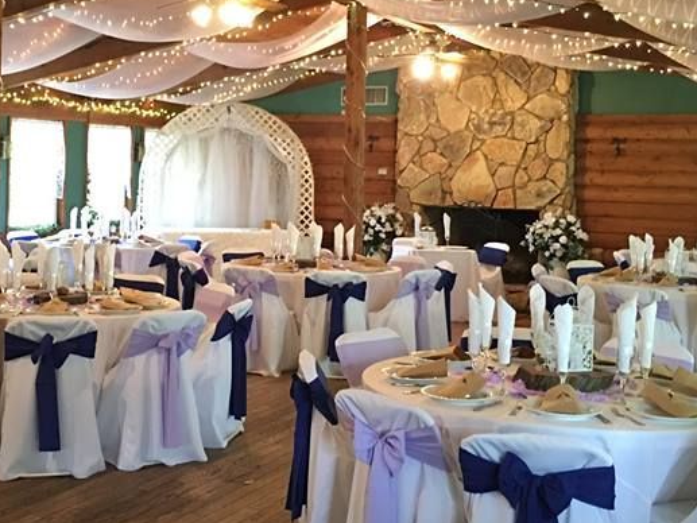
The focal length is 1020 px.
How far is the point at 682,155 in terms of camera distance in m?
11.1

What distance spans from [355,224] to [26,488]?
4.27 metres

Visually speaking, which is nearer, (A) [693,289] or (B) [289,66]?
(A) [693,289]

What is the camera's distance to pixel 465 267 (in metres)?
9.94

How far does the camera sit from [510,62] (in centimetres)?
1182

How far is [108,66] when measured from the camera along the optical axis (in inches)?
379

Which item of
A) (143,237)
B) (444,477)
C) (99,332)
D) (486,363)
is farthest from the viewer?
(143,237)

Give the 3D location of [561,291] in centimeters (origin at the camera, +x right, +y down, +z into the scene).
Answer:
(130, 18, 647)

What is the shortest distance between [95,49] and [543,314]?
671 centimetres

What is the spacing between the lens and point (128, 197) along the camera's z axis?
12624 millimetres

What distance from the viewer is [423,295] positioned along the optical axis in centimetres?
714

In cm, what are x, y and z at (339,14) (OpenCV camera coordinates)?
(-8, -211, 860)

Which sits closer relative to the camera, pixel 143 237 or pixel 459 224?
pixel 143 237

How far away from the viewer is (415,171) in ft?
40.7

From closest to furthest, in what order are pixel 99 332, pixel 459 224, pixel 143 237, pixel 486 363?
pixel 486 363, pixel 99 332, pixel 143 237, pixel 459 224

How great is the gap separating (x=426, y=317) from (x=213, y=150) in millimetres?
6719

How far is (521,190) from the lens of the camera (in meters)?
11.8

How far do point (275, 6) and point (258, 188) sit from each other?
4469mm

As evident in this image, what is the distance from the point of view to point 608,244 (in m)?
11.5

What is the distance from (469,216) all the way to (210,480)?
7.60 meters

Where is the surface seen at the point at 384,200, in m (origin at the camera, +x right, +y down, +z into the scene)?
(0.45, -0.77, 12.78)

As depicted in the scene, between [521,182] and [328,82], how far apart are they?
297 centimetres

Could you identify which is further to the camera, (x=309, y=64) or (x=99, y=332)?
(x=309, y=64)
